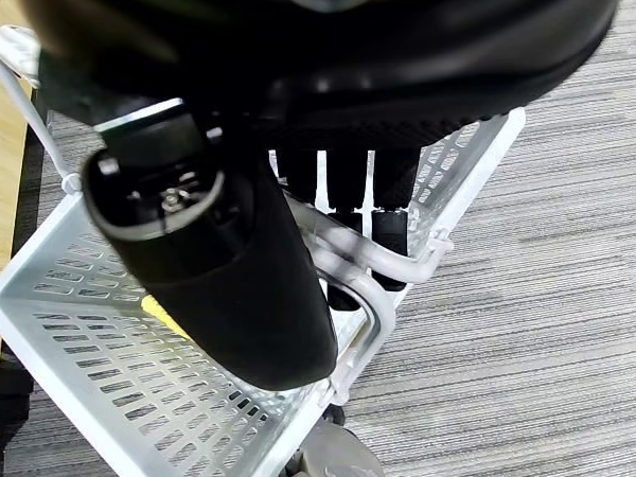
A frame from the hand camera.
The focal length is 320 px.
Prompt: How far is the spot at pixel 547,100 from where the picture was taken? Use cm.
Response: 74.7

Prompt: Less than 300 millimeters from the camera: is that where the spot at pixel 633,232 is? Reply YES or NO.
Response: NO

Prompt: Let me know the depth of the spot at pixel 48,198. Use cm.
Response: 68.5

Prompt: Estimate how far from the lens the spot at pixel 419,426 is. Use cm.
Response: 52.3

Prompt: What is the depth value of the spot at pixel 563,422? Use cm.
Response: 51.5

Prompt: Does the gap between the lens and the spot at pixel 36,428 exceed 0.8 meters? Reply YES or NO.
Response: NO

